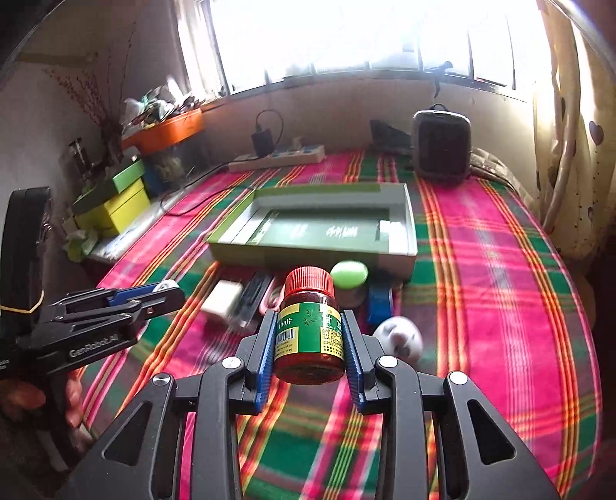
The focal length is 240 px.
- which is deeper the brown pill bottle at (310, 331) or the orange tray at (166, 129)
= orange tray
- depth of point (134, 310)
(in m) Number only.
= 0.122
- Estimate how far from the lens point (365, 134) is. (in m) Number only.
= 0.548
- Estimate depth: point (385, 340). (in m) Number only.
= 0.167
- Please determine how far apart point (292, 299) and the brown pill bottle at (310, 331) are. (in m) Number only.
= 0.021
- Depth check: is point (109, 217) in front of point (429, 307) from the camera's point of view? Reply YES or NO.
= NO
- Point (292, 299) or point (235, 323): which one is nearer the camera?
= point (292, 299)
